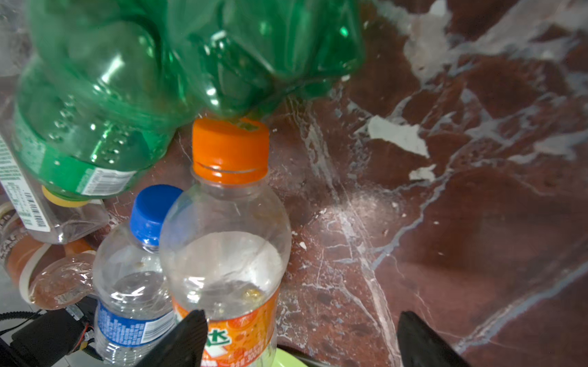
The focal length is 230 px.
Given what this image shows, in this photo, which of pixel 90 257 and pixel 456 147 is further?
pixel 90 257

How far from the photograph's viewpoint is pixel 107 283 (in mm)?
145

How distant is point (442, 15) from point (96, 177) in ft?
0.530

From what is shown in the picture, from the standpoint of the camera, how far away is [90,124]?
0.097m

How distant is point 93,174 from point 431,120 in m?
0.155

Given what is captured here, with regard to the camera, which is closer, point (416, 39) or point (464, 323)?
point (416, 39)

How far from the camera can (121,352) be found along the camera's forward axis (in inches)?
6.61

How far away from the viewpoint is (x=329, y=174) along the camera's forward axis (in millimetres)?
117

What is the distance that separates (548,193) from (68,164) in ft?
0.645

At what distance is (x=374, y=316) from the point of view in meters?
0.135

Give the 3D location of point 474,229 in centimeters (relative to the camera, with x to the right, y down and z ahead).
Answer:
(7.7, 1.8, 9.7)

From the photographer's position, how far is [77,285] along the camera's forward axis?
234 millimetres

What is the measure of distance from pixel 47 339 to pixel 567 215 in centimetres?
51.5

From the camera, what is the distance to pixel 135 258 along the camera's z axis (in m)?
0.141

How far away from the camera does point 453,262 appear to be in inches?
4.14

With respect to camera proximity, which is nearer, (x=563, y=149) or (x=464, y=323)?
(x=563, y=149)

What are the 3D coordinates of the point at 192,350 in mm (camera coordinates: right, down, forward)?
(-36, 55, 81)

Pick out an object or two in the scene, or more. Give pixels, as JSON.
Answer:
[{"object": "orange-labelled bottle", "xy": [223, 266]}]
